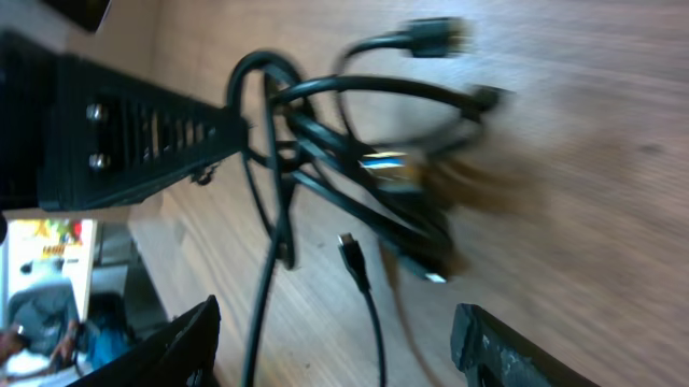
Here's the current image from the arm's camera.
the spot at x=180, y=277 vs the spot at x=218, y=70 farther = the spot at x=180, y=277
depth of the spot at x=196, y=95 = 53.0 centimeters
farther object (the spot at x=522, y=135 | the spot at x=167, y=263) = the spot at x=167, y=263
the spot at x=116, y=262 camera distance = 219.4 centimeters
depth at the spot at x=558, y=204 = 17.9 centimeters
